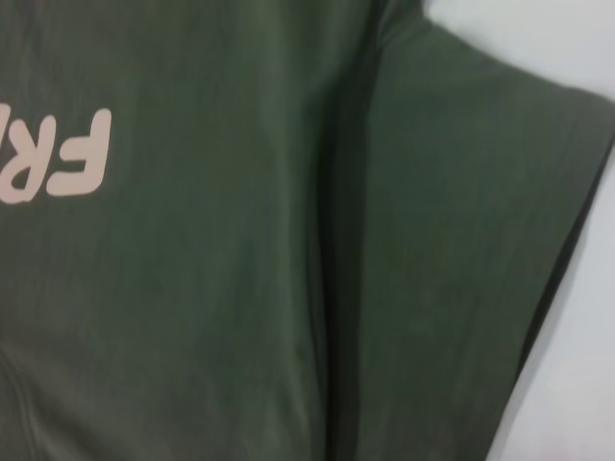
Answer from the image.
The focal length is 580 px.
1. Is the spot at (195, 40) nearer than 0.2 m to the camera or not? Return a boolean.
False
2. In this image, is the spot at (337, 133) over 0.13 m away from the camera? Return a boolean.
True
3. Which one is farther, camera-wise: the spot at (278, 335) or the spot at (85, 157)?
The spot at (85, 157).
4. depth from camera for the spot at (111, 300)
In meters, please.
~0.280 m.
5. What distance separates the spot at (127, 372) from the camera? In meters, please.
~0.267 m.
